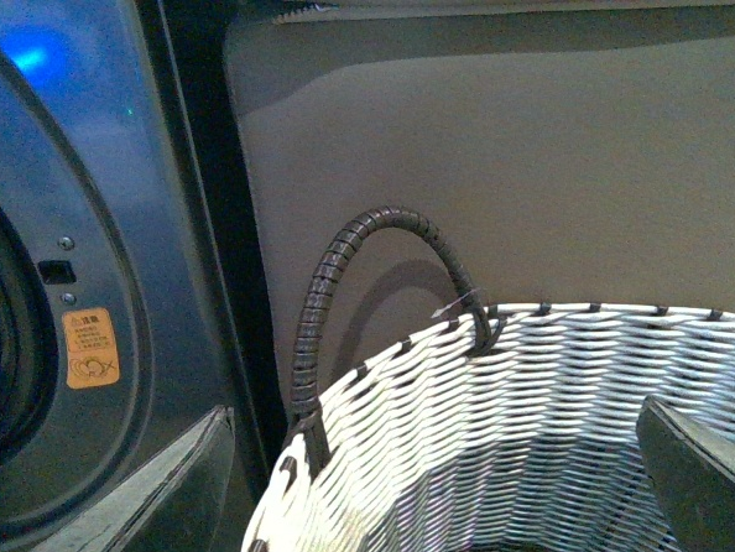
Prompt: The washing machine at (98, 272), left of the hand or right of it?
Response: Left.

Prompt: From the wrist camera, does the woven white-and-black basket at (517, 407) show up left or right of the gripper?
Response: Right.

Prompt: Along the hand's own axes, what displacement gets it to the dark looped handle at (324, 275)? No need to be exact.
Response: Left 34 mm; down 27 mm; forward 116 mm.

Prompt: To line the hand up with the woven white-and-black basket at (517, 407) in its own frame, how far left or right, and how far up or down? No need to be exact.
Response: Right 87 mm; down 169 mm.

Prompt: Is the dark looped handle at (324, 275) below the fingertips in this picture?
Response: No.

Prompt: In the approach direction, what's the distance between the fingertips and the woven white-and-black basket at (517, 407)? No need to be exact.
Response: 189 mm.

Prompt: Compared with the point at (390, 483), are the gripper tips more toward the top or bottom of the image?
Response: Top.

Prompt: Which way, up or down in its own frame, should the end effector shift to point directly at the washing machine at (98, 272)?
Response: Down.

